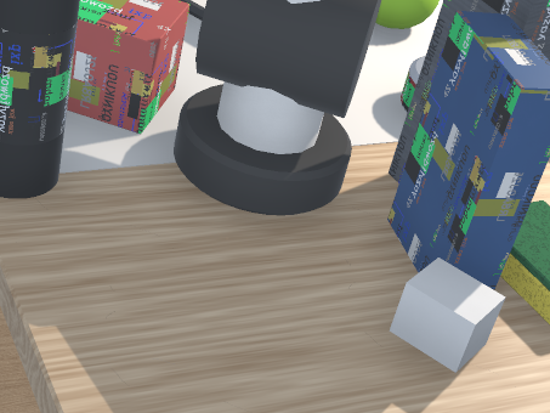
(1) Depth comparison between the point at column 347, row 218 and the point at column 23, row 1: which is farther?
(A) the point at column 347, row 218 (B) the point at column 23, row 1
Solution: (A) the point at column 347, row 218
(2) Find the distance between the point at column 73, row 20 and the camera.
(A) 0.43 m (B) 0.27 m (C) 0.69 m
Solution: (C) 0.69 m
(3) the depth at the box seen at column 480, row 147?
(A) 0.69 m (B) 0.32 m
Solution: (A) 0.69 m
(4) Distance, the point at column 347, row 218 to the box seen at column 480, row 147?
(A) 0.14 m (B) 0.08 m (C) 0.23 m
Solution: (A) 0.14 m
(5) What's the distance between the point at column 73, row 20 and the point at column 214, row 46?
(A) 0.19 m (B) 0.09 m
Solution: (B) 0.09 m
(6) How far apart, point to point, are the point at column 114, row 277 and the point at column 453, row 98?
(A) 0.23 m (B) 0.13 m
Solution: (A) 0.23 m
